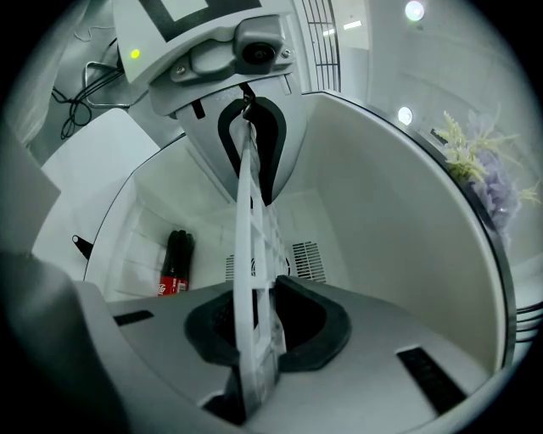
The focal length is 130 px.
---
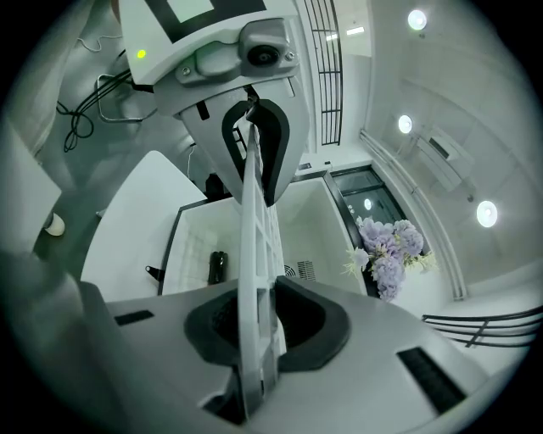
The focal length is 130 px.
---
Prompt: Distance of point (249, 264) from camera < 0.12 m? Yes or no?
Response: Yes

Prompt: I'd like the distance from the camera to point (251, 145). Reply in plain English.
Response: Measured from the camera, point (251, 145) is 0.111 m away.

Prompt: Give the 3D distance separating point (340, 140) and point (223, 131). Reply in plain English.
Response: In the real scene, point (340, 140) and point (223, 131) are separated by 5.763 m, point to point.

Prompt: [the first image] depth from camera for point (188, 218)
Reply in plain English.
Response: Seen from the camera, point (188, 218) lies at a depth of 0.332 m.

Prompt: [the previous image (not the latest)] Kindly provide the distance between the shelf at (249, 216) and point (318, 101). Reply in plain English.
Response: Between the shelf at (249, 216) and point (318, 101), the distance is 0.198 m.

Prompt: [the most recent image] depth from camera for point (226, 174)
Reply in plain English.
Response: The range from the camera to point (226, 174) is 0.097 m.

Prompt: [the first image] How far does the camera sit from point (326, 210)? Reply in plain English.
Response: The distance between the lens and point (326, 210) is 0.262 m.

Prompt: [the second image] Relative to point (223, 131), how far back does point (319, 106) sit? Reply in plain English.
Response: Compared with point (223, 131), point (319, 106) is farther from the lens by 3.068 m.

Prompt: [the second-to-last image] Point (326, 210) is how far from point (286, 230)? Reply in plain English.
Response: Between point (286, 230) and point (326, 210), the distance is 0.096 m.

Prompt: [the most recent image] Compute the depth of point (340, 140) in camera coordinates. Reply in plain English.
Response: The depth of point (340, 140) is 4.270 m.

